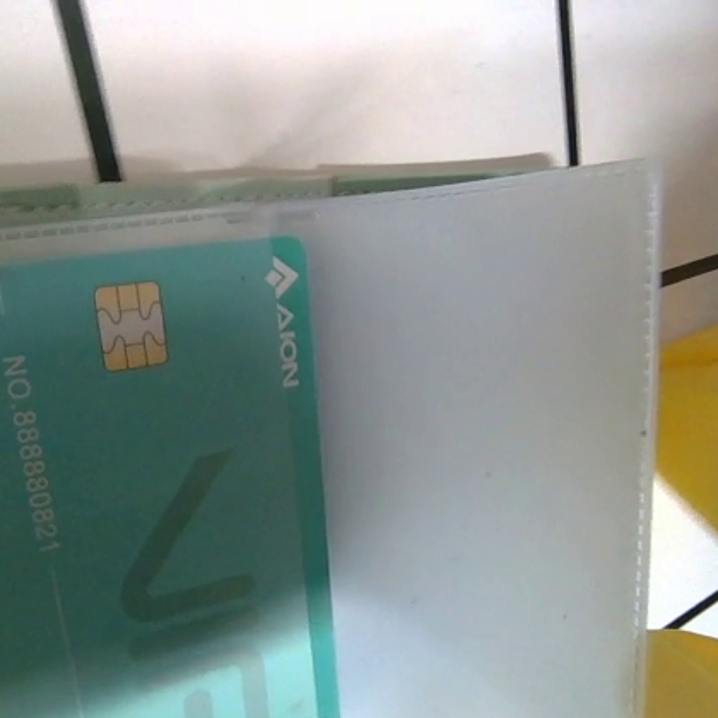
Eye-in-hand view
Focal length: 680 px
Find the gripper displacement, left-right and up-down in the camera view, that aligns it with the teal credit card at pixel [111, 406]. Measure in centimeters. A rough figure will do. 3 centimetres left, 3 centimetres up
